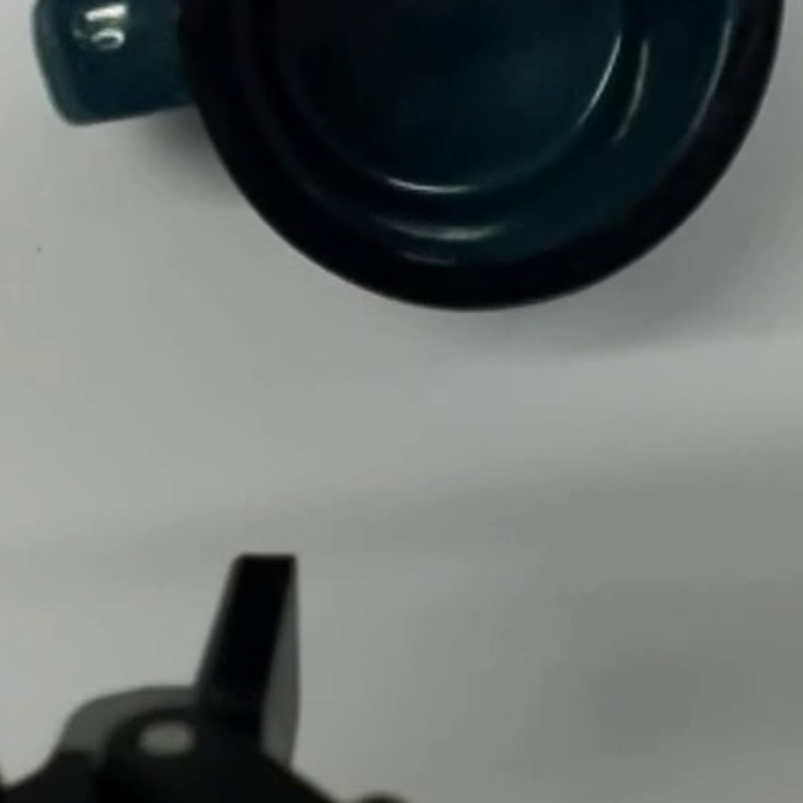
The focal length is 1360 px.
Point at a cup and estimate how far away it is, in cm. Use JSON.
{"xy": [454, 24], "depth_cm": 26.8}
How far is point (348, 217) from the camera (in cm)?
23.3
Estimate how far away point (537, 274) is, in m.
0.236
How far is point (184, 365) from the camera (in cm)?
33.2
